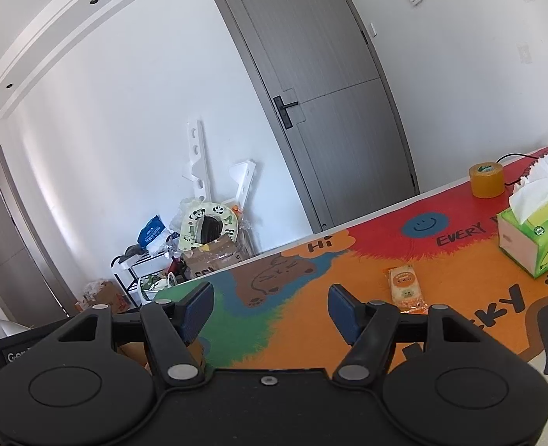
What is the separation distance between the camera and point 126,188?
2067 millimetres

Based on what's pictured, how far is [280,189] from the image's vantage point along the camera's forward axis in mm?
2024

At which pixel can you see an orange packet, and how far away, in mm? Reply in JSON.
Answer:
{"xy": [405, 287], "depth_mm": 340}

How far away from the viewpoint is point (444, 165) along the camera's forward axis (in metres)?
1.41

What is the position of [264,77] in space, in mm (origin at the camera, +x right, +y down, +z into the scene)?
(-63, -960, 1756)

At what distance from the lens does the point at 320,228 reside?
2.12m

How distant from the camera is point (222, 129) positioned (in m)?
1.89

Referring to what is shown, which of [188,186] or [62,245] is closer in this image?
[188,186]

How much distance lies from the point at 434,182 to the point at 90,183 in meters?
2.58

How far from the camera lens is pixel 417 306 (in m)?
0.31

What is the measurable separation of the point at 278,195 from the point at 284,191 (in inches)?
2.13

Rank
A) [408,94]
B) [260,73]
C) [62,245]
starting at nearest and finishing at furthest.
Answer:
1. [408,94]
2. [260,73]
3. [62,245]

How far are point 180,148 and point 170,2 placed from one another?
1.12 m

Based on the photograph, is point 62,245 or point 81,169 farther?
point 62,245

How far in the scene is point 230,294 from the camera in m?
0.56

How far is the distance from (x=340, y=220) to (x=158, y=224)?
4.473 ft

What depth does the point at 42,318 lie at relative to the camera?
2.01m

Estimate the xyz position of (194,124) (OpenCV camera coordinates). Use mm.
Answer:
(-546, -673, 1873)
